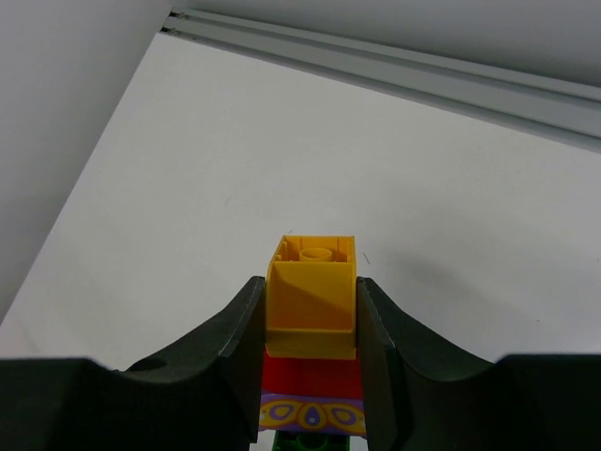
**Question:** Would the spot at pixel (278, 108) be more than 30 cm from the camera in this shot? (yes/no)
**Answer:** yes

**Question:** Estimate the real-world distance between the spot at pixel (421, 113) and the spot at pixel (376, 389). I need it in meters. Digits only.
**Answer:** 0.333

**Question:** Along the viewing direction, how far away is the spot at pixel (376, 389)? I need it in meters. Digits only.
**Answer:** 0.098

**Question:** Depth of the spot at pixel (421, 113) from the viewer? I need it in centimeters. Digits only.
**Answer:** 38.1

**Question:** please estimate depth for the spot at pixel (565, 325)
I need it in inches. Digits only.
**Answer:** 10.8

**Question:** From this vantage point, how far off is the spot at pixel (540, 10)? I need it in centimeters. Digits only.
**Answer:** 28.4

